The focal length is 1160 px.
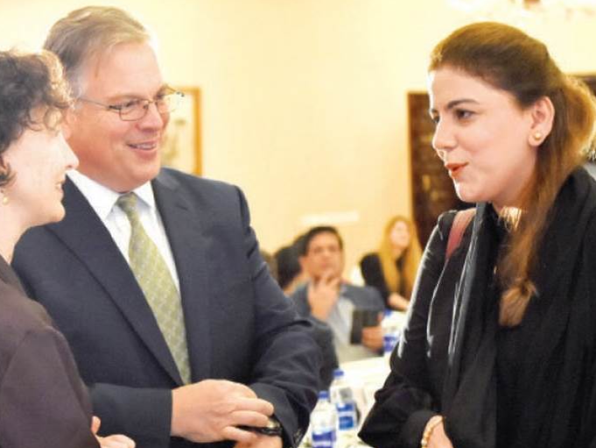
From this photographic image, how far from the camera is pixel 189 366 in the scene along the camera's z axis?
247cm

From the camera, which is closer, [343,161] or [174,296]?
[174,296]

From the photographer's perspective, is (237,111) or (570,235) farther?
(237,111)

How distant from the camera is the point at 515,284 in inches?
89.1

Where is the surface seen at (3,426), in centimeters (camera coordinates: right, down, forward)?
(-44, 30, 172)

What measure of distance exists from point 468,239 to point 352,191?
8.61 metres

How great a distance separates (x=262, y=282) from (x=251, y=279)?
0.12ft

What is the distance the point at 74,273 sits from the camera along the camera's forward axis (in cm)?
240

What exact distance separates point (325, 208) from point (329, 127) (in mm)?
762

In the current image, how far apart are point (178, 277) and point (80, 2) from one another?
8.65 meters

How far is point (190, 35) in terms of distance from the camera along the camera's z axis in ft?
35.5

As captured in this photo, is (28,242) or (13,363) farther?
(28,242)

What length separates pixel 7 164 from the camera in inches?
74.2

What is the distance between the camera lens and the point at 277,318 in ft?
8.65

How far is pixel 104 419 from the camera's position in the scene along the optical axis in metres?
2.28

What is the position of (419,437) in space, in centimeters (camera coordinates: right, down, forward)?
(24, 43, 233)

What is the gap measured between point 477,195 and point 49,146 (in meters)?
0.84

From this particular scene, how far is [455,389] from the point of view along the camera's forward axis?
7.52 feet

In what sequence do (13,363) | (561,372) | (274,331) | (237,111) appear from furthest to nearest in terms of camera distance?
(237,111) > (274,331) > (561,372) > (13,363)

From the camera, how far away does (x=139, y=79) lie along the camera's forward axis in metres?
2.50

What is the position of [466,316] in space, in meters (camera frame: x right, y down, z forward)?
(0.33, 0.18, 2.30)

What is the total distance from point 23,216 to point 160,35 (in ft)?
29.5

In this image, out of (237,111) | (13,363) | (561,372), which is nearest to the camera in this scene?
(13,363)
